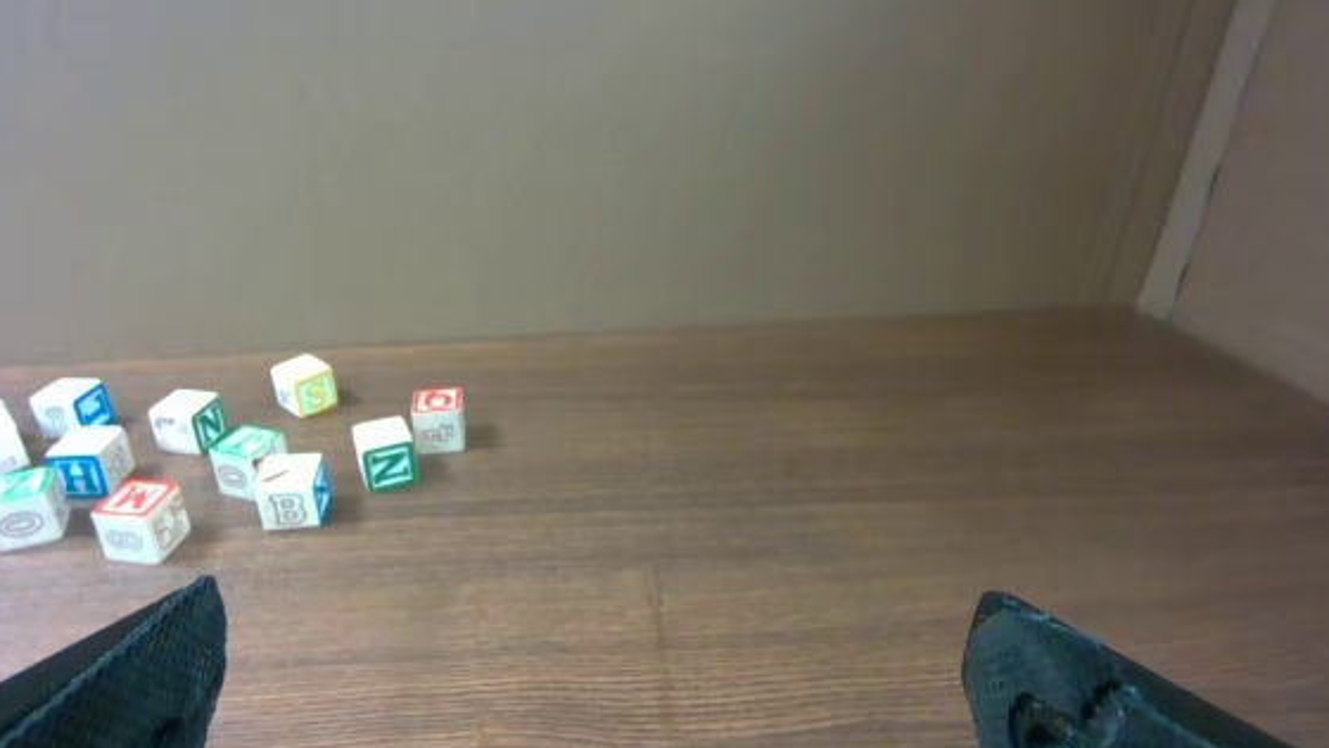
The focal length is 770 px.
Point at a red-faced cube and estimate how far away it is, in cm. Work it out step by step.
Pixel: (141, 518)
Edges: (127, 480), (155, 563)
Apparent size = √((155 - 127)² + (563 - 480)²) = 88 px
True size ≈ 4.6 cm
Distance = focal length · true size / apparent size = 770 · 4.6 / 88 = 40.2 cm
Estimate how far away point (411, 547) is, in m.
0.399
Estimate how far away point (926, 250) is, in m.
0.636
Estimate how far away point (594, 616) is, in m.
0.353
